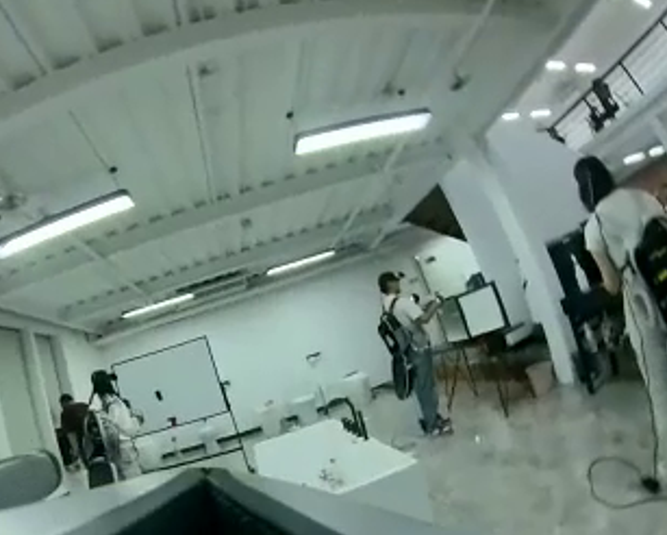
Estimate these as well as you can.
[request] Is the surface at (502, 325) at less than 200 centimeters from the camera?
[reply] Nope
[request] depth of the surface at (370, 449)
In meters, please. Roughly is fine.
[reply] 1.92 meters
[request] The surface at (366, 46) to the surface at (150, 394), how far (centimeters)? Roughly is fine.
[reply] 397 centimeters
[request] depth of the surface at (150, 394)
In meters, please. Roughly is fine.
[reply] 3.21 meters
